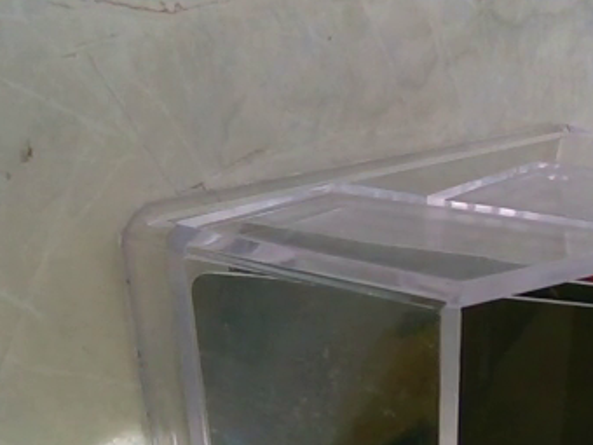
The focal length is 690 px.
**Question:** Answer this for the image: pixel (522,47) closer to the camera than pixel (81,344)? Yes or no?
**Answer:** No.

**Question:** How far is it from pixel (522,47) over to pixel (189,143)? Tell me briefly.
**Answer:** ~2.7 in

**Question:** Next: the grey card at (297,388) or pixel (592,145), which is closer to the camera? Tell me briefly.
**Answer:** Should be the grey card at (297,388).

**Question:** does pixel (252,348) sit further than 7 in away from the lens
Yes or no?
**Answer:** No.

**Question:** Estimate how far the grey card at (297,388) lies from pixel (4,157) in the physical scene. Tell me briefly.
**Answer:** Approximately 1.8 in.

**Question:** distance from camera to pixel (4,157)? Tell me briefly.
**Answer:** Approximately 3.4 in.

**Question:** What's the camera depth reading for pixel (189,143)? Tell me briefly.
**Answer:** Somewhere near 3.9 in.

